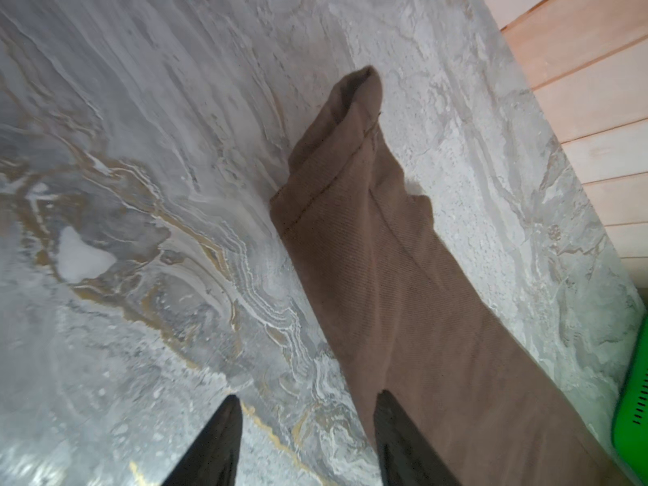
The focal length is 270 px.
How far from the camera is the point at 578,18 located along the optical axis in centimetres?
23.1

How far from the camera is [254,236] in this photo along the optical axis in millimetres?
141

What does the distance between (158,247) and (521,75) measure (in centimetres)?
31.4

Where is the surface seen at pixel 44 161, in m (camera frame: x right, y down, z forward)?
(-0.110, -0.030, 0.101)

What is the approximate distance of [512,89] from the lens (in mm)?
249

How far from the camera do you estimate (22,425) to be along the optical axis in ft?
0.316

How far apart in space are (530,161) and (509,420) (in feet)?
0.707

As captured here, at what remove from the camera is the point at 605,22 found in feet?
0.744

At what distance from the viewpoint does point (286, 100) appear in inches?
5.87

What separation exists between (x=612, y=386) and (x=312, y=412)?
0.421 meters

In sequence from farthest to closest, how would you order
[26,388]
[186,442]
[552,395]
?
[552,395] → [186,442] → [26,388]

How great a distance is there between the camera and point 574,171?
0.329 m

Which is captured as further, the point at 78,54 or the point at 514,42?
the point at 514,42

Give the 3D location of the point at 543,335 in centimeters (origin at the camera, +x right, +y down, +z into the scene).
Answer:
(21.4, 8.5, 27.9)

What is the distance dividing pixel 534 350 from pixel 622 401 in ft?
0.667

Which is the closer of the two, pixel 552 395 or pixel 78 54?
pixel 78 54

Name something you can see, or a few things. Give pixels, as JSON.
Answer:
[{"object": "cuff", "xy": [350, 104]}]

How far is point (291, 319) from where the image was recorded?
0.151 meters
